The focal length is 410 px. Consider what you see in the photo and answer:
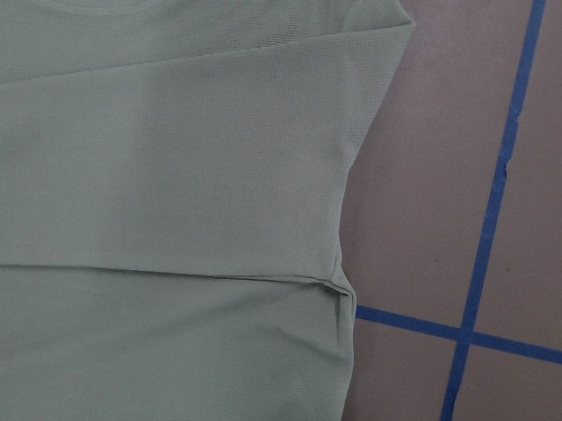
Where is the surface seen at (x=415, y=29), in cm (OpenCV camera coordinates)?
(10.6, -14.3, 32.1)

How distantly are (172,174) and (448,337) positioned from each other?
24.8cm

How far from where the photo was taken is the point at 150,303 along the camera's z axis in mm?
314

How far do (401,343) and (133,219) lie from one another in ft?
0.75

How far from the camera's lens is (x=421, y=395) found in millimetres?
311

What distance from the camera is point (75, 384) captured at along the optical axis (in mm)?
311

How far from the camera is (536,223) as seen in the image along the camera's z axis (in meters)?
0.31

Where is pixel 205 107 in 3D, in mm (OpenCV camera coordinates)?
(-60, -81, 321)

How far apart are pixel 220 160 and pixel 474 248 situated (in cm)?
20.9

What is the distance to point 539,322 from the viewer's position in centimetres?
31.1

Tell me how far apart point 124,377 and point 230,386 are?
82mm

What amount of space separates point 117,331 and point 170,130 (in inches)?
6.35

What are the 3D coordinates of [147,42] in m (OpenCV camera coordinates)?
(-0.108, -0.134, 0.325)

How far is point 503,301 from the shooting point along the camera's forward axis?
31.2cm

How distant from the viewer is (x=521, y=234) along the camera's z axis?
31.3 centimetres

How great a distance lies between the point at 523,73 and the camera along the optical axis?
0.32m

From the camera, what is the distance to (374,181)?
0.32m

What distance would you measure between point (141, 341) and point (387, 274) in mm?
197
